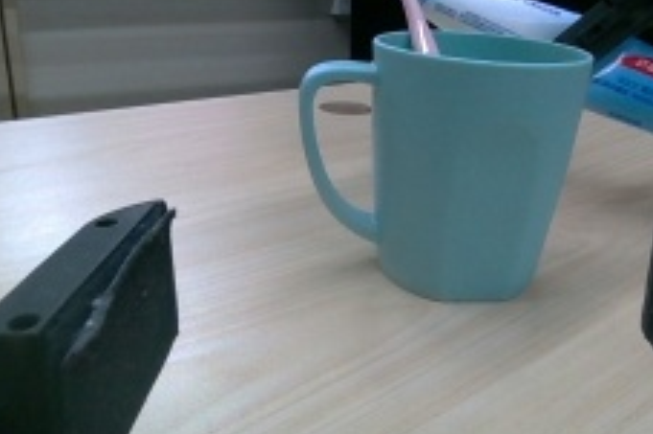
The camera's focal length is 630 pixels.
The mug width? Measure in centimeters. Answer in JSON. Answer: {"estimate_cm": 10.4}
distance camera the mug
Measure in centimeters. Answer in JSON. Answer: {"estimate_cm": 23.2}
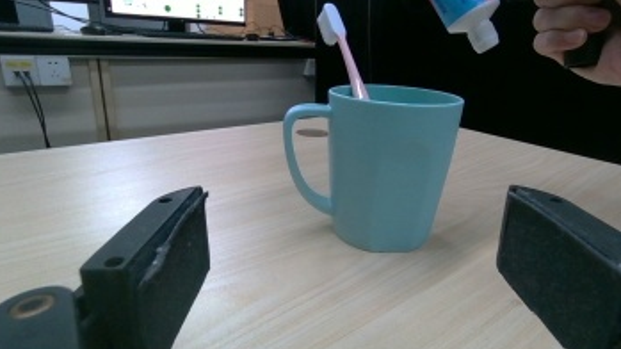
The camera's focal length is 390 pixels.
distance camera the mug
Measure in centimeters. Answer in JSON. Answer: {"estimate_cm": 23.3}
